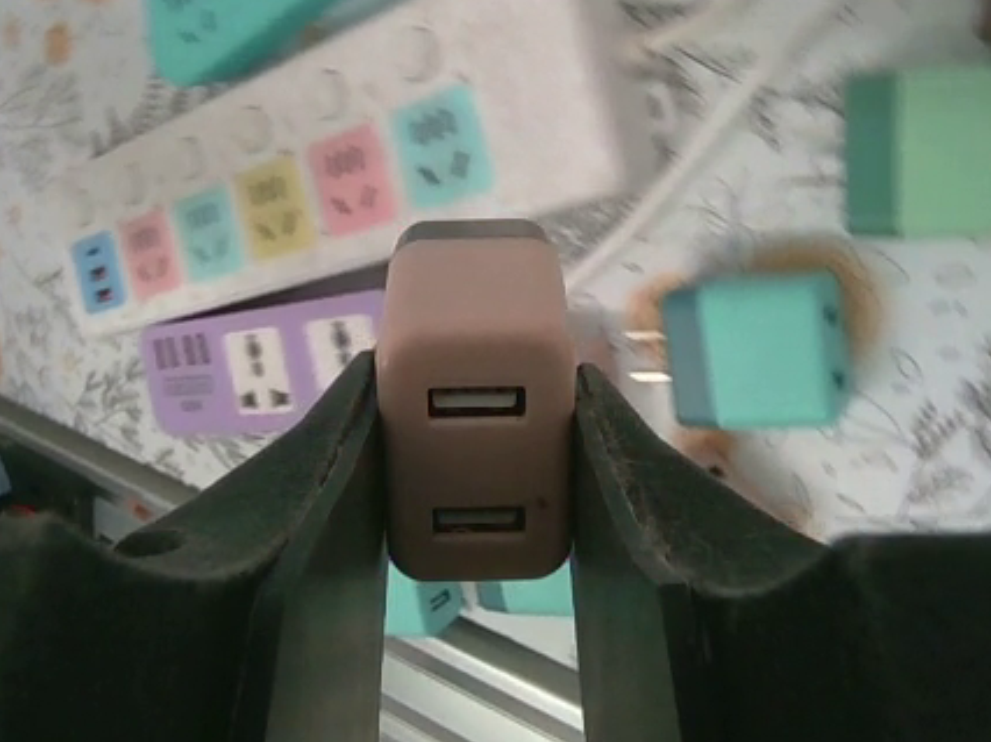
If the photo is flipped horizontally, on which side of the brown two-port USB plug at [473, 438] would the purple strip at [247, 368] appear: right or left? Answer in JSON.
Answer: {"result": "right"}
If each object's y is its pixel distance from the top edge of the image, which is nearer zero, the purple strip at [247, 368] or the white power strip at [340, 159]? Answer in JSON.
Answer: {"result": "the white power strip"}
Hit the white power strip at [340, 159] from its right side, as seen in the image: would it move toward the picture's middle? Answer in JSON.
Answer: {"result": "no"}
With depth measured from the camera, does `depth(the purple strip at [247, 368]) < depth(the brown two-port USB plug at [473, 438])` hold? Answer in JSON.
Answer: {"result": "no"}
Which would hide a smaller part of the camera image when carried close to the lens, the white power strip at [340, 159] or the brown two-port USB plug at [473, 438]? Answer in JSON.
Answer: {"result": "the brown two-port USB plug"}
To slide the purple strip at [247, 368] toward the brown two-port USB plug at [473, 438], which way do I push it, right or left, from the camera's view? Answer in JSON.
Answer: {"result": "right"}
